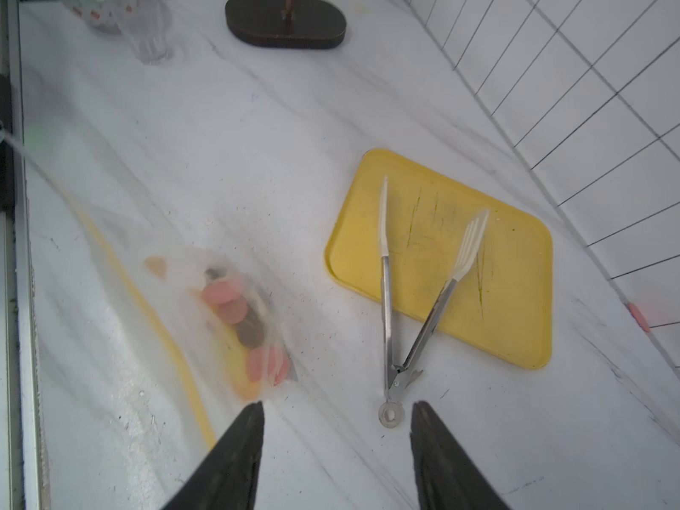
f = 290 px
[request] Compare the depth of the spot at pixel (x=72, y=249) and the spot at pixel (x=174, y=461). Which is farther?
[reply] the spot at pixel (x=72, y=249)
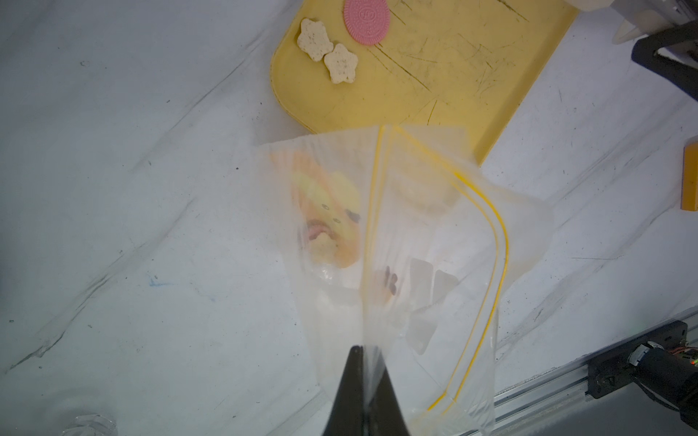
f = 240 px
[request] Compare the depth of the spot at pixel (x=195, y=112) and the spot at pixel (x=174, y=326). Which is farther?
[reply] the spot at pixel (x=174, y=326)
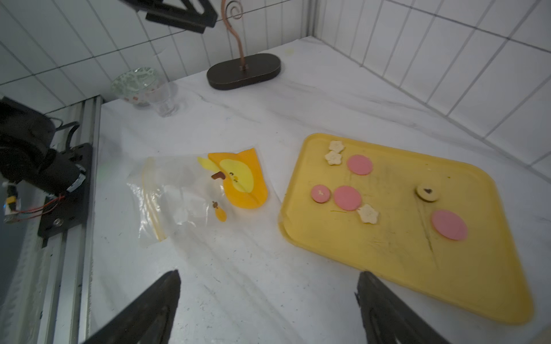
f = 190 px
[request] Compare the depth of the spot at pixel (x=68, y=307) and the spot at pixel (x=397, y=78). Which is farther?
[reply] the spot at pixel (x=397, y=78)
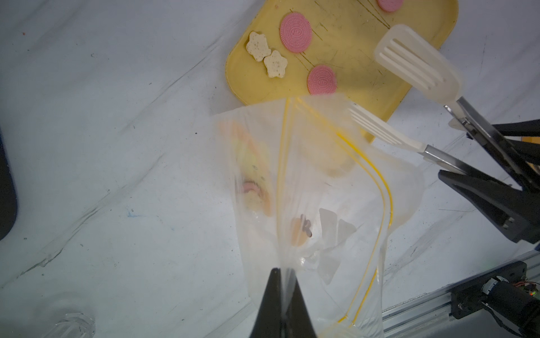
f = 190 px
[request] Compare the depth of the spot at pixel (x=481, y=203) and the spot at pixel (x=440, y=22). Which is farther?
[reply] the spot at pixel (x=440, y=22)
